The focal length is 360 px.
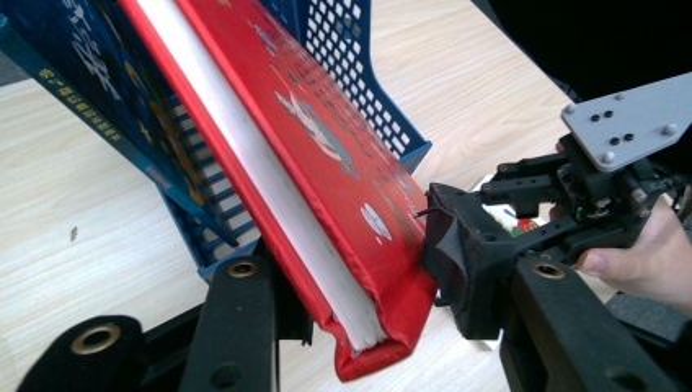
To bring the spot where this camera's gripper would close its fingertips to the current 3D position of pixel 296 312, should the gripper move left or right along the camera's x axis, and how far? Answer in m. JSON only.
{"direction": "left", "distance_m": 0.021}

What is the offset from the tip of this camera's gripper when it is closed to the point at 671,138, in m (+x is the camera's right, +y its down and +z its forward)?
(0.163, -0.038, 0.072)

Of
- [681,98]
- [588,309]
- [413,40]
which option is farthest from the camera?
[413,40]

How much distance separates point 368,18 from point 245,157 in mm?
333

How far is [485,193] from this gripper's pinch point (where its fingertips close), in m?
0.20

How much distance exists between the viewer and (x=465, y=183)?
46.3cm

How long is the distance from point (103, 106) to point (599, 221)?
0.957 ft

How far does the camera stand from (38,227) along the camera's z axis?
36.0cm

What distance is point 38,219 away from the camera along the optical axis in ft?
1.19

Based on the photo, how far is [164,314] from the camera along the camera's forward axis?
0.34 meters

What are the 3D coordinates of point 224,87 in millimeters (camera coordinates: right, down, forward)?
(-26, -23, 75)

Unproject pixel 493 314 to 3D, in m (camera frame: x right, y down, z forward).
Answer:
(0.035, 0.028, 0.083)

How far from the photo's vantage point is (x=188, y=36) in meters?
0.07

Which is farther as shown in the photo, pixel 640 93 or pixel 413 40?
pixel 413 40

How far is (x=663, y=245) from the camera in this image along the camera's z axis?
0.24 metres

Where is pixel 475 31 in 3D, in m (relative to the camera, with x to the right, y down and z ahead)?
(0.221, -0.277, 0.597)

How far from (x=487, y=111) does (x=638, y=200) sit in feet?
1.17

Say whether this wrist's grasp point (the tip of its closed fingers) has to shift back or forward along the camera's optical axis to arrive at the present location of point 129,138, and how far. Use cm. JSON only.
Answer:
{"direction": "forward", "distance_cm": 6.1}

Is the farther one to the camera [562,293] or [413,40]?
[413,40]

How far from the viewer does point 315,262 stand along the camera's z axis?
2.83 inches

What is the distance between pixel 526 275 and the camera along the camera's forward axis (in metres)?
0.07

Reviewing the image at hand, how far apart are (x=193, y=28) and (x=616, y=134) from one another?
222mm

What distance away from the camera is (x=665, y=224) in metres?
0.24

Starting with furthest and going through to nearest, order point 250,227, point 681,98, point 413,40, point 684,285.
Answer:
point 413,40, point 250,227, point 684,285, point 681,98

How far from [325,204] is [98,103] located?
0.14 m

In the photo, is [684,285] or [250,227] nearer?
[684,285]

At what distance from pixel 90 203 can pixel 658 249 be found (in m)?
0.51
